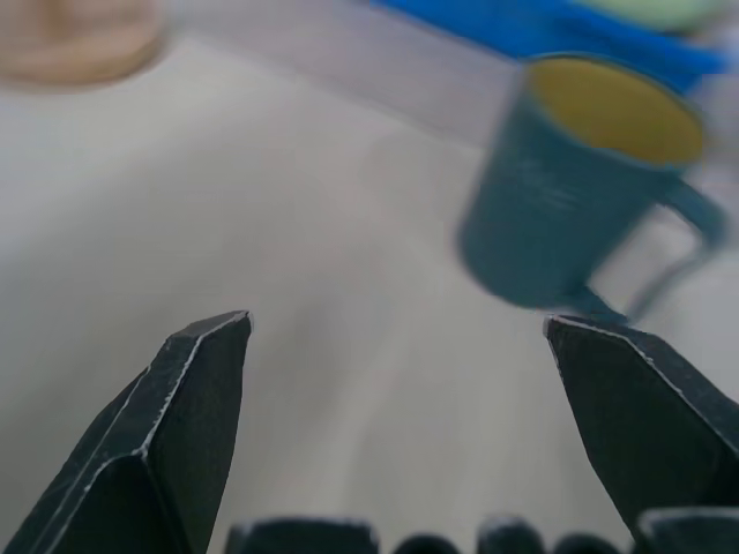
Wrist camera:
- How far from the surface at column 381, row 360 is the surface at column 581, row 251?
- 0.095 m
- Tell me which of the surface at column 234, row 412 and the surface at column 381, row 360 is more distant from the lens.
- The surface at column 381, row 360
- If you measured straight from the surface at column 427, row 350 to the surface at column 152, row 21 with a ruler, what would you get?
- 0.299 m
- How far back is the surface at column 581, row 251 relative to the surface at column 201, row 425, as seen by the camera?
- 0.119 m
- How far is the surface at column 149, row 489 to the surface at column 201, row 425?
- 0.014 m
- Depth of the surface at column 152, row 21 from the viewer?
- 0.316 m
